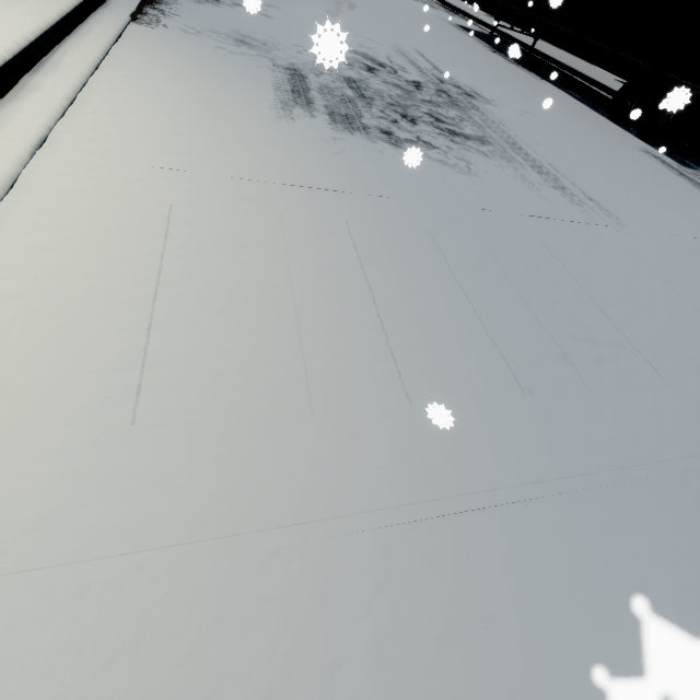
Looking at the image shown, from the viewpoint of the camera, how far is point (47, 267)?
2023 mm

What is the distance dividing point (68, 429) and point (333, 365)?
4.16 ft

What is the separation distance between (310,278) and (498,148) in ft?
16.3

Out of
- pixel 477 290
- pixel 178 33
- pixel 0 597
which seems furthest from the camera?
pixel 178 33

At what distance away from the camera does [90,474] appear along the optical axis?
4.66ft

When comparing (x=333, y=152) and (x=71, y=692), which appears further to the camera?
(x=333, y=152)

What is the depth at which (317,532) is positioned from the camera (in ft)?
4.87

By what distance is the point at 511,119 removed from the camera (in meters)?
7.16

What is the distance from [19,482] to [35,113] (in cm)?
322

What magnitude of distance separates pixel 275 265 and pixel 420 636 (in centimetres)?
222

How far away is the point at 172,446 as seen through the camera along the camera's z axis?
61.5 inches

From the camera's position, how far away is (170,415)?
1.65 metres

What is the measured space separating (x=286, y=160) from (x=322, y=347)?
2.46 meters

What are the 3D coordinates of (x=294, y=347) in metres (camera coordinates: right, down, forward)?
(-0.33, -0.02, 2.08)

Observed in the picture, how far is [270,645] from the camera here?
122 centimetres

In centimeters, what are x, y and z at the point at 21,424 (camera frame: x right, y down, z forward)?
(-138, 31, 147)

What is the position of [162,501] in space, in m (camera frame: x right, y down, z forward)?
(-0.76, 0.61, 1.41)

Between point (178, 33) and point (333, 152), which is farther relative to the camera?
point (178, 33)

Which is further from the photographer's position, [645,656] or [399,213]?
[399,213]

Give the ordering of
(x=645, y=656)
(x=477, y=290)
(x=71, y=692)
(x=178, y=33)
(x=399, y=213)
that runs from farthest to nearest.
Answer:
1. (x=178, y=33)
2. (x=399, y=213)
3. (x=477, y=290)
4. (x=645, y=656)
5. (x=71, y=692)

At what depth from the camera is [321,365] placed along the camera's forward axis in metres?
2.04

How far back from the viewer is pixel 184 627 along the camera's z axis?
1.20 metres

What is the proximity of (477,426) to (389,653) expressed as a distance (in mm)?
1165
